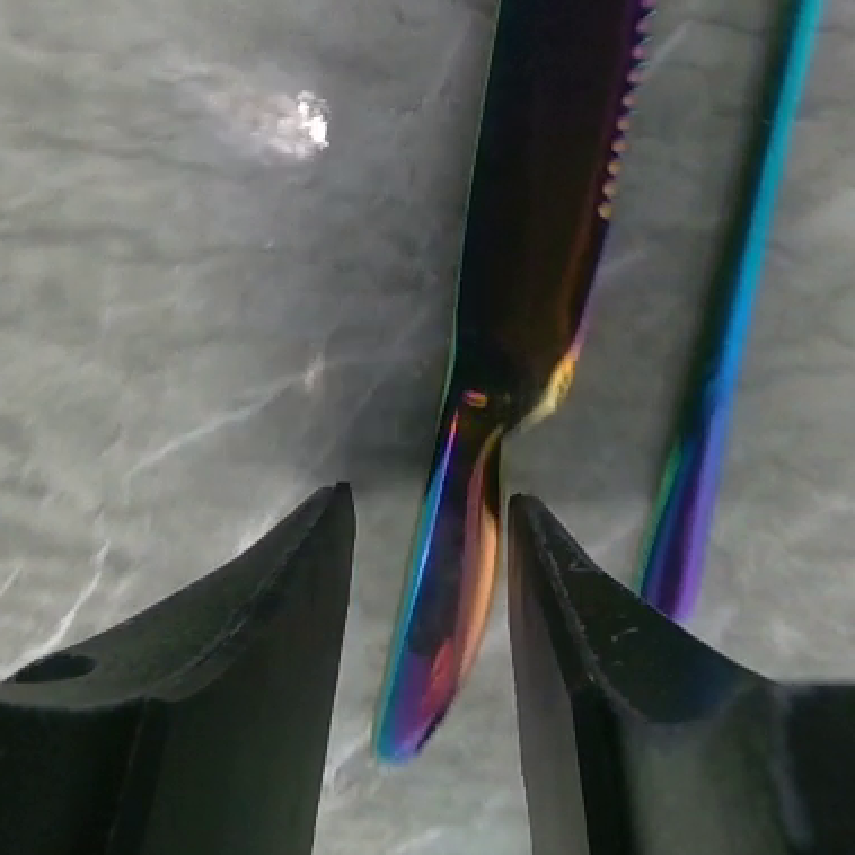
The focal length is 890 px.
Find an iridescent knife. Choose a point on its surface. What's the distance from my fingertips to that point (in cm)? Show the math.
Where the fingertips would meet: pixel (428, 507), depth ~ 14.9 cm
Iridescent knife: pixel (574, 12), depth ~ 10.6 cm
Forward = object depth - fingertip depth = 10.6 - 14.9 = -4.3 cm
Right of the fingertips ~ 1.9 cm
Down from the fingertips ~ -6.5 cm
Straight-line distance = sqrt(forward**2 + right**2 + down**2) = sqrt((-4.3)**2 + 1.9**2 + (-6.5)**2) = 8.0 cm
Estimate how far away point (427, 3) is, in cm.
11.0
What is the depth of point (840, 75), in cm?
11.2
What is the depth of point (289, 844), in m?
0.103
